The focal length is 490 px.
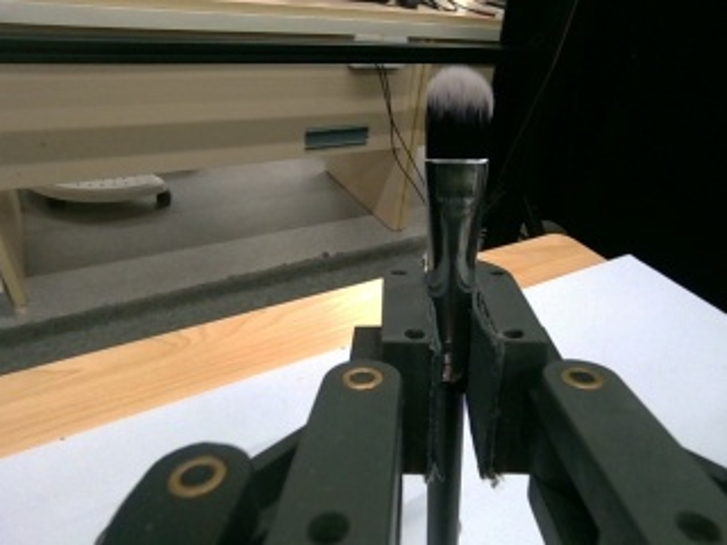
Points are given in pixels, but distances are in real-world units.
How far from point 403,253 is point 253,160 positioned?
22.95 inches

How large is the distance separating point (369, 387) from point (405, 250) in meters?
1.646

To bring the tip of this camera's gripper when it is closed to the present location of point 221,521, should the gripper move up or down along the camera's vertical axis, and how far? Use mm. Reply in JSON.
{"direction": "down", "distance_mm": 18}

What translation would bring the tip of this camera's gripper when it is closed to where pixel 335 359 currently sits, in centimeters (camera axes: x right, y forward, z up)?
(-3.9, 28.3, -6.2)

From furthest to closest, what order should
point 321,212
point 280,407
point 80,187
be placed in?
point 321,212 > point 80,187 > point 280,407

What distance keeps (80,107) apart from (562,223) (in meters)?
1.388

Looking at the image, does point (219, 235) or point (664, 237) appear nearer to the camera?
point (664, 237)

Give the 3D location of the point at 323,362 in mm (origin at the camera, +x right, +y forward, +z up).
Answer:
(-31, 393, -71)

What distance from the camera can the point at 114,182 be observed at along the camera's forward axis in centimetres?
164.5

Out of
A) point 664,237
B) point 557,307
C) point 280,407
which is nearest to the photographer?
point 280,407

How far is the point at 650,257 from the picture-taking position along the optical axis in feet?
4.313

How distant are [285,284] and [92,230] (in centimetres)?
68.0

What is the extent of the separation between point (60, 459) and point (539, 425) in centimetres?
32.9

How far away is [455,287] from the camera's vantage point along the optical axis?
0.090 meters

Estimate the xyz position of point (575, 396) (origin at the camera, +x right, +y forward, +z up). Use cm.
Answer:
(2.9, 6.5, -1.7)

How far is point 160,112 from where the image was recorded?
121.8 cm

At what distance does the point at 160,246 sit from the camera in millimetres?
1585

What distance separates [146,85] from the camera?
1.169 metres

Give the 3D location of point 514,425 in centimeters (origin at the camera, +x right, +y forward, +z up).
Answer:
(2.5, 8.0, -2.6)

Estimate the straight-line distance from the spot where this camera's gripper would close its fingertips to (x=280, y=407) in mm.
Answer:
269

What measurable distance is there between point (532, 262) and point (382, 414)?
56.5 centimetres

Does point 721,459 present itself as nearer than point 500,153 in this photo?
Yes

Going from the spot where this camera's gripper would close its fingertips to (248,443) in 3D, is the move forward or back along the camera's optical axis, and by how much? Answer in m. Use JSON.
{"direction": "forward", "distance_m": 0.215}

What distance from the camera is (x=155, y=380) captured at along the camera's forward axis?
0.391 m

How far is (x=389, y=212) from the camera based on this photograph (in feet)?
5.963

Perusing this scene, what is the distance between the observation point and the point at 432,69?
1.527 meters

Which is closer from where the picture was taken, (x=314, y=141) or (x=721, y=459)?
(x=721, y=459)
